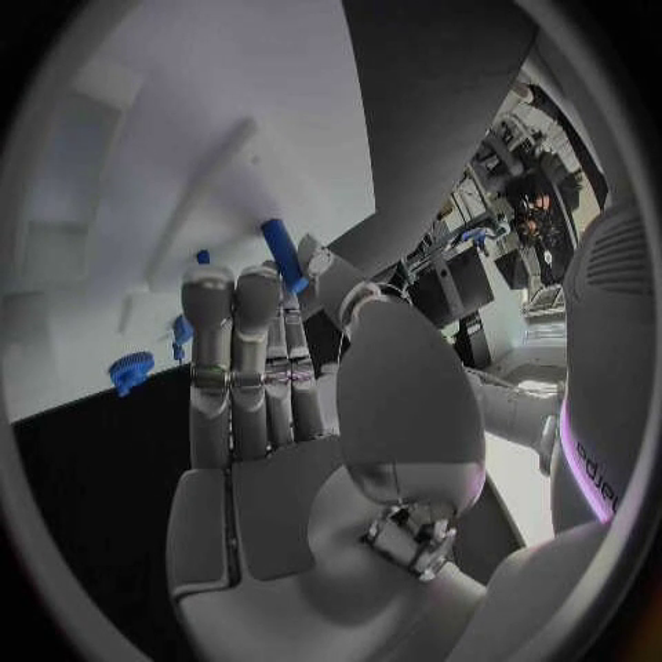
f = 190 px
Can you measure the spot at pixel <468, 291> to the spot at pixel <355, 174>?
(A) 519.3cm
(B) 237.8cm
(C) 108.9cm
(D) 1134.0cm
C
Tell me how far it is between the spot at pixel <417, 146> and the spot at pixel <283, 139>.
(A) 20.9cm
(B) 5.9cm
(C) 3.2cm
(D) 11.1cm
D
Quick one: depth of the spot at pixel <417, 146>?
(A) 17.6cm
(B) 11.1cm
B
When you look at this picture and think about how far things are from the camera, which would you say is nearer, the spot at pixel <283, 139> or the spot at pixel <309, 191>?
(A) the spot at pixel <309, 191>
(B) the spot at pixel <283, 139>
B
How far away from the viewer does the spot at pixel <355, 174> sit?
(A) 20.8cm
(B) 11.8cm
B
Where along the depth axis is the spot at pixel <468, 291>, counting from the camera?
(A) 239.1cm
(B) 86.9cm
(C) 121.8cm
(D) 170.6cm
B
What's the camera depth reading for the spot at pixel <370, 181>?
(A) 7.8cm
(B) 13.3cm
B
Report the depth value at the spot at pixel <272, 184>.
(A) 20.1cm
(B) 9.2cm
B
